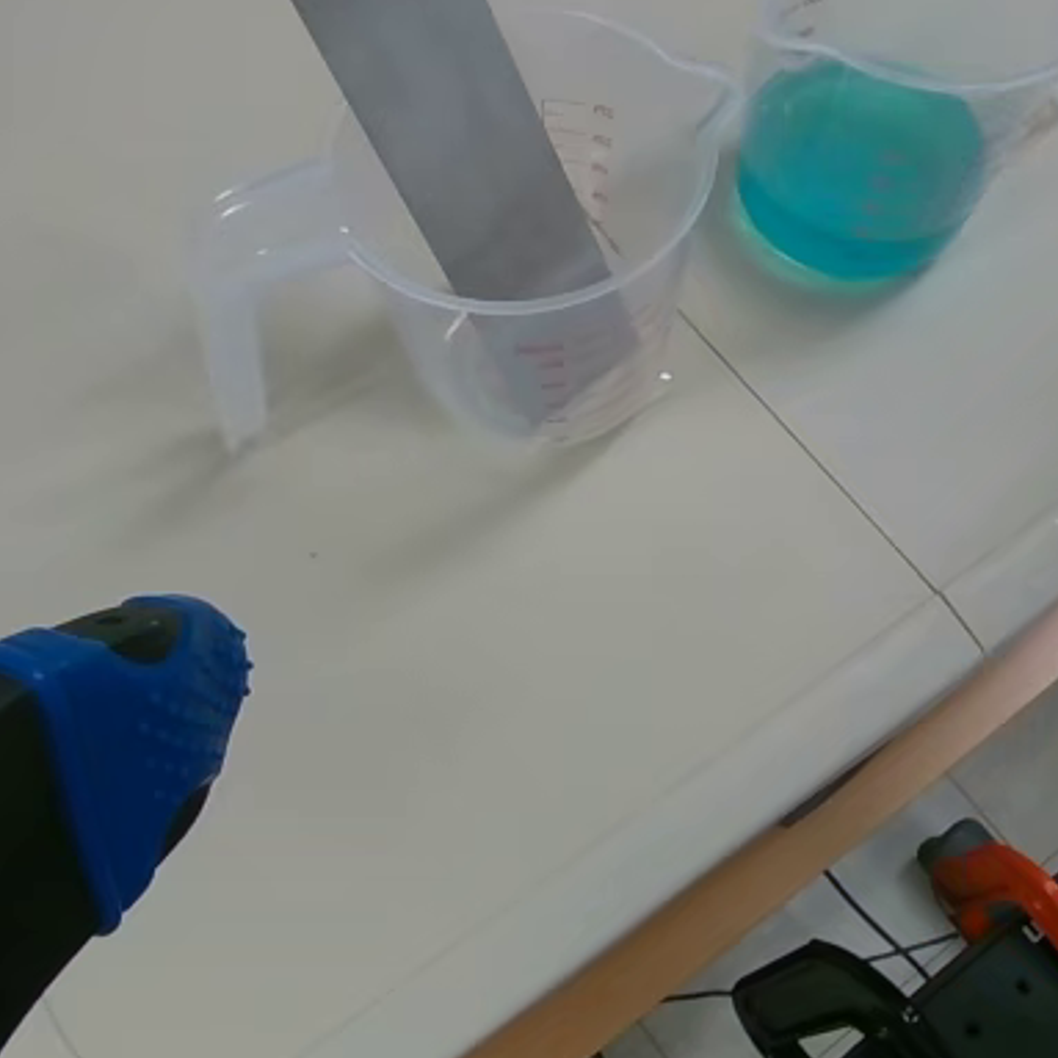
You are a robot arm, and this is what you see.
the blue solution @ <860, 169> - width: 7 centimetres
